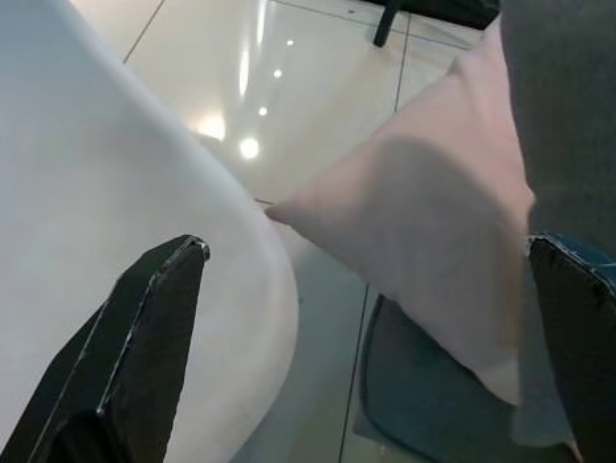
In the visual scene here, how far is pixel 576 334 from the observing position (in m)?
0.090

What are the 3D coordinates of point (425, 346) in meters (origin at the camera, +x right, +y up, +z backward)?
(0.106, -0.104, -0.492)

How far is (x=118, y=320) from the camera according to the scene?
81mm

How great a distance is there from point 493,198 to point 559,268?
353 mm

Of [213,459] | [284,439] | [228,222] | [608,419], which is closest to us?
[608,419]

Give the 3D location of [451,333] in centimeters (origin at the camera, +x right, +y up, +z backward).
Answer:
(11.3, -8.1, -43.2)

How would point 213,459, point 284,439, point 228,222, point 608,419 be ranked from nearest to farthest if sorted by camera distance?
point 608,419 → point 213,459 → point 228,222 → point 284,439

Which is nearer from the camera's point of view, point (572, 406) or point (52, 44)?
point (572, 406)

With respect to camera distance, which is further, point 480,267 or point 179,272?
point 480,267

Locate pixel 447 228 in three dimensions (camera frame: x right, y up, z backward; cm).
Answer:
(11.2, 0.2, -43.4)

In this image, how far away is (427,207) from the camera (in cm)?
44.6

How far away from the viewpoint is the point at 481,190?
17.27 inches

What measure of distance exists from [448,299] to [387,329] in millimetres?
110

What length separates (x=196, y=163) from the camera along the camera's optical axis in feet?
1.646

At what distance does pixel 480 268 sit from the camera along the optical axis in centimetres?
41.3

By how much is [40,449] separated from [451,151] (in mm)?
447

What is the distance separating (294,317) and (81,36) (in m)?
0.326

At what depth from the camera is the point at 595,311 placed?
3.33 inches

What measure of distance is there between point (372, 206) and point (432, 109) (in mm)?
133

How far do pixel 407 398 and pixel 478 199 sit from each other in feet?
0.591

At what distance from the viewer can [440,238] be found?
43.4 centimetres

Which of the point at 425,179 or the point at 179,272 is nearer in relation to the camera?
the point at 179,272

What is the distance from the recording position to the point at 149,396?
8.3cm
